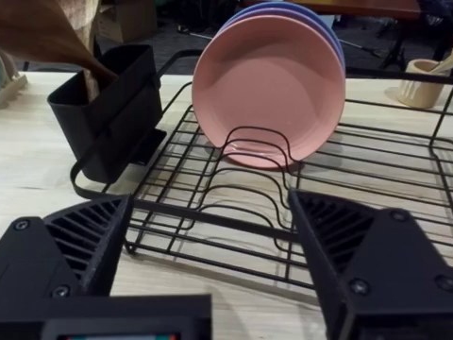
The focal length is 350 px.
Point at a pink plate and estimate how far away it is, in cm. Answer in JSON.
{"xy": [266, 94], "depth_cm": 41.1}
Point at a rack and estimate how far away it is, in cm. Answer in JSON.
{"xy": [391, 193], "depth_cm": 40.1}
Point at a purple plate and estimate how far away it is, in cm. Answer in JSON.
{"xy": [301, 16], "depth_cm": 37.4}
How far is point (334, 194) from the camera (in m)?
0.399
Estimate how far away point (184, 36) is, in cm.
319.0
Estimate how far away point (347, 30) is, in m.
3.173
